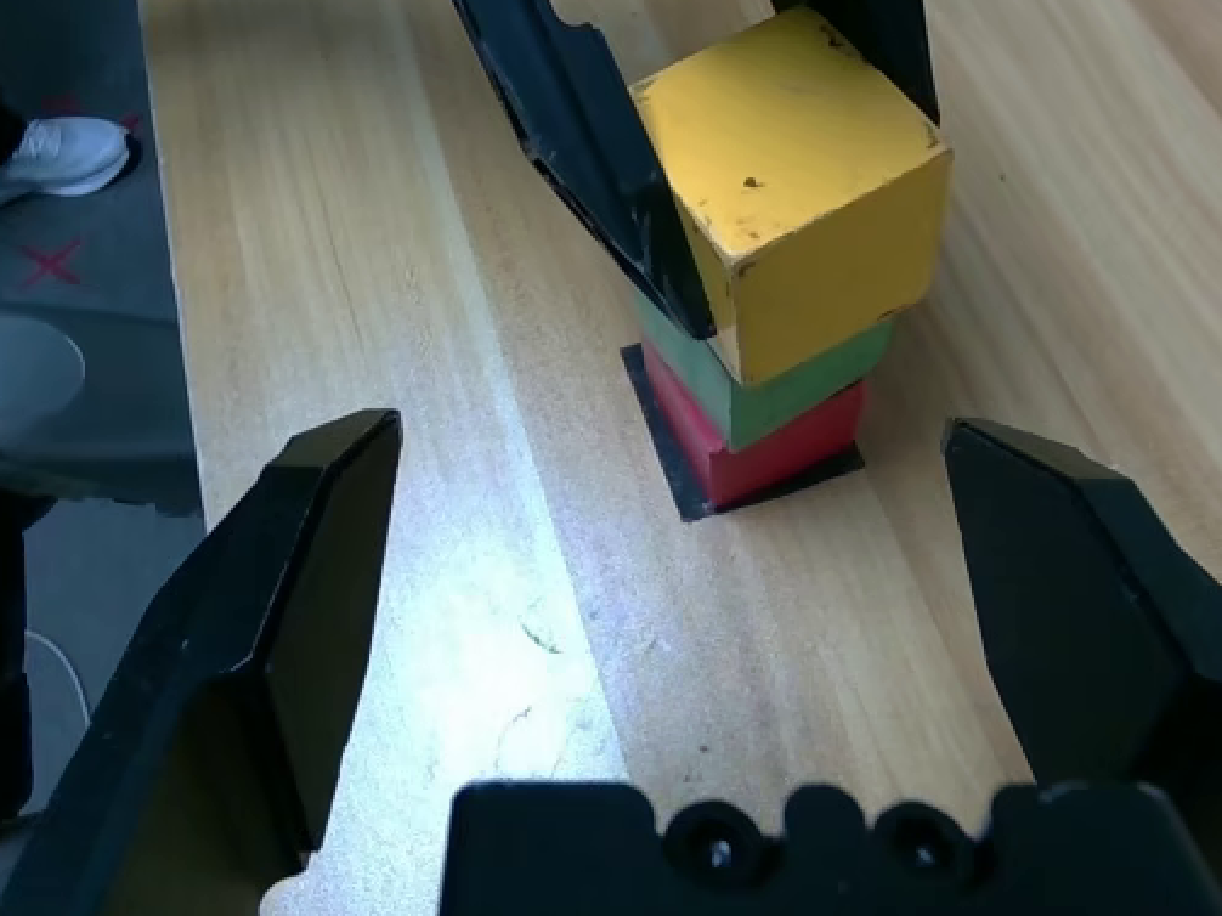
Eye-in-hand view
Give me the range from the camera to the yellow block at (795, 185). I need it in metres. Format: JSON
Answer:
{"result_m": 0.148}
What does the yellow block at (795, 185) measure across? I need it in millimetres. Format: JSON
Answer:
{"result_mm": 43}
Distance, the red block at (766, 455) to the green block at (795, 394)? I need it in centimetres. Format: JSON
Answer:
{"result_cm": 2.9}
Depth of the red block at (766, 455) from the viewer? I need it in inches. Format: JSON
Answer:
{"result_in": 9.0}
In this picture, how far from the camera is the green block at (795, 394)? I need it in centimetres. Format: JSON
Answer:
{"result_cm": 20.4}
